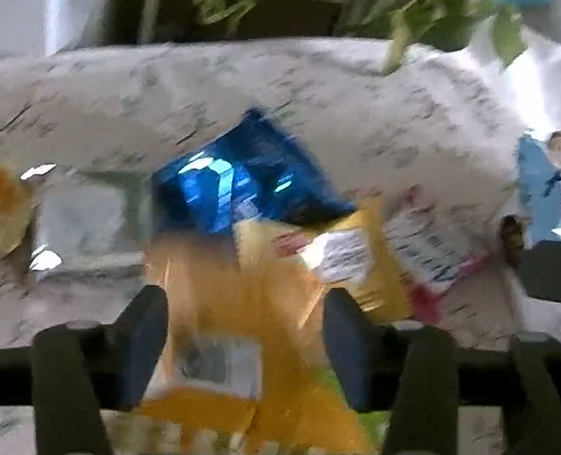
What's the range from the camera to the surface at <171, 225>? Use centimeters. 26.7 centimeters
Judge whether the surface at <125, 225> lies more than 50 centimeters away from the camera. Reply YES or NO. NO
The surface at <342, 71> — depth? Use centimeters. 44.4 centimeters
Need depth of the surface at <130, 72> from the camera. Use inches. 14.8 inches
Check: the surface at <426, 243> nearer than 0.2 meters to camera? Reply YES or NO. NO
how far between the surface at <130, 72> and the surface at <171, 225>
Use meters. 0.160 meters
